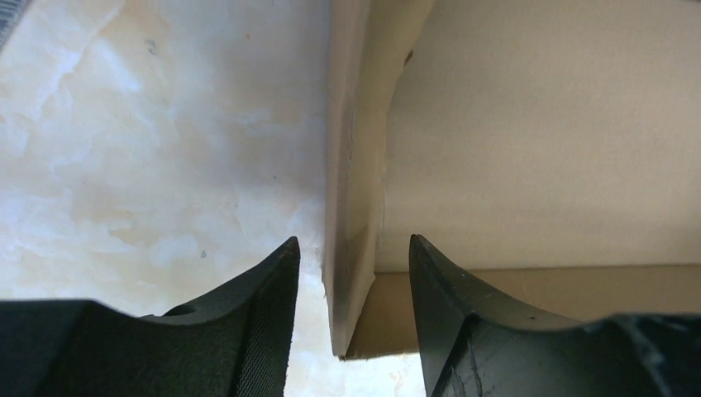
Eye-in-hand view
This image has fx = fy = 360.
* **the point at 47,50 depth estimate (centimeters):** 15.1
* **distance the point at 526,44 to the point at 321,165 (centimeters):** 11.5
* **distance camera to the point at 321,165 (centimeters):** 18.0
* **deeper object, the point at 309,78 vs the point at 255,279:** point at 309,78
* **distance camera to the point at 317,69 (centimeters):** 16.6
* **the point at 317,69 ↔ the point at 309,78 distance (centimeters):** 0.6
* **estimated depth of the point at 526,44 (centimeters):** 17.0
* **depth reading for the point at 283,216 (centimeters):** 18.6
